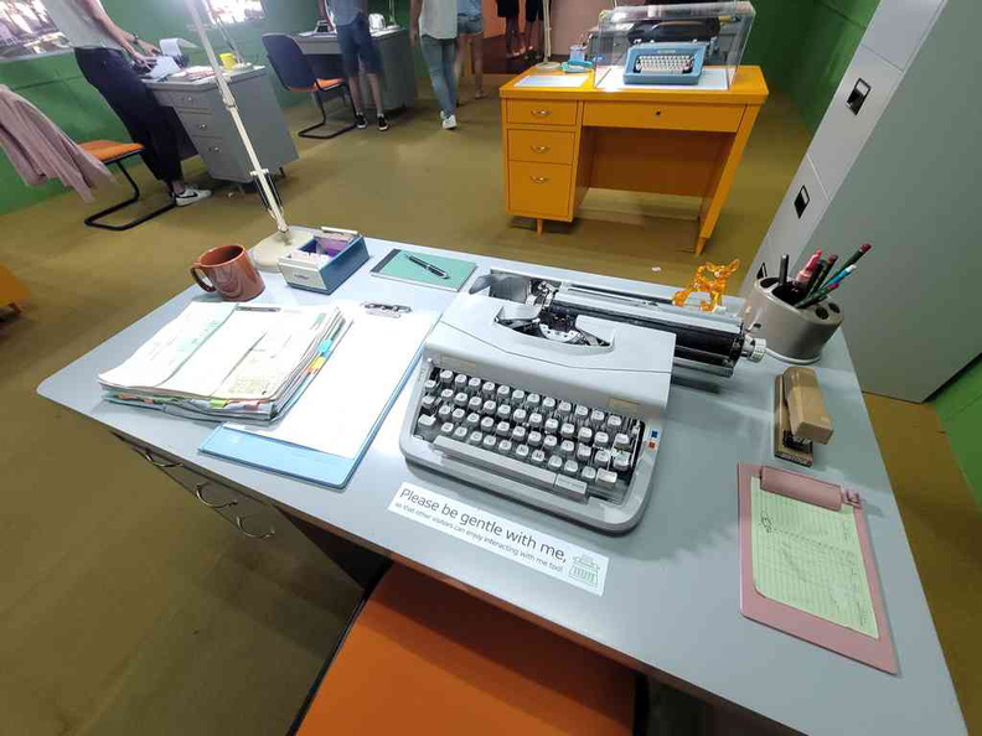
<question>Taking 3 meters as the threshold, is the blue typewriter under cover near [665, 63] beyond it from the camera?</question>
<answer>No</answer>
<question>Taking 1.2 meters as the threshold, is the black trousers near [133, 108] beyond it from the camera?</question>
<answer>Yes</answer>
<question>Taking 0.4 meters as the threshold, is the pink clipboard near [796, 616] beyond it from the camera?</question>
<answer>Yes</answer>
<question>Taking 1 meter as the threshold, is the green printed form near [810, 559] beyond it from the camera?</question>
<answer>No</answer>
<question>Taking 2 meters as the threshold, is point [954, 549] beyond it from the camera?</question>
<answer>No</answer>
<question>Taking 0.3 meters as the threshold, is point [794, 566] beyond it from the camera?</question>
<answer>Yes</answer>
